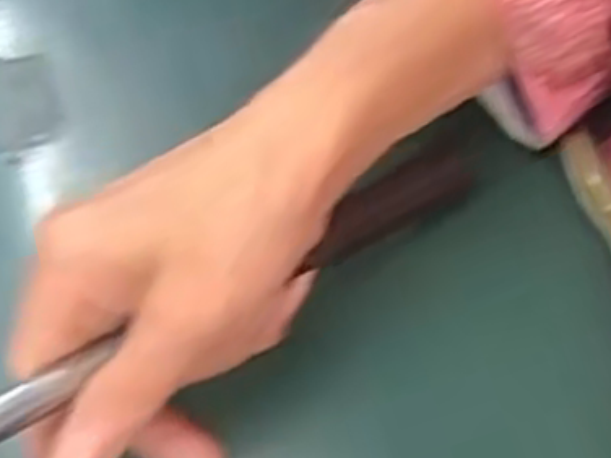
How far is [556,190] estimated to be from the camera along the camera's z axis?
433 mm

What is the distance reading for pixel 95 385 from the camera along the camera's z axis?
0.32 m

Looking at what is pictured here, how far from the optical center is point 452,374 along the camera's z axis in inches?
15.70

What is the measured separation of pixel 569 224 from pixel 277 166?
5.67 inches

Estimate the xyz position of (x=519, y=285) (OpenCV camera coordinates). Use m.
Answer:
(0.077, 0.020, 0.414)

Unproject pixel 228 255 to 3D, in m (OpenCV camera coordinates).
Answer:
(-0.023, 0.008, 0.325)

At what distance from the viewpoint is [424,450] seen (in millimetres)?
387

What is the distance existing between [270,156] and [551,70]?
0.437 ft

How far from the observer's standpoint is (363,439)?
15.26 inches

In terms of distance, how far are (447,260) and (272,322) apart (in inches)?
3.54

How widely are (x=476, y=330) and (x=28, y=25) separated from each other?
22.8cm

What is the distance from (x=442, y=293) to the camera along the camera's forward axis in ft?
1.35

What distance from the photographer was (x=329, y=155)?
335 mm

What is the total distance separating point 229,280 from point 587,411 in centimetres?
14.4

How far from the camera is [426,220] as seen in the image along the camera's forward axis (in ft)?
1.40

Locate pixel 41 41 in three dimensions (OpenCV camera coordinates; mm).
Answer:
(-112, -80, 470)

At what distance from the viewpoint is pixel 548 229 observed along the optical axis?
425mm
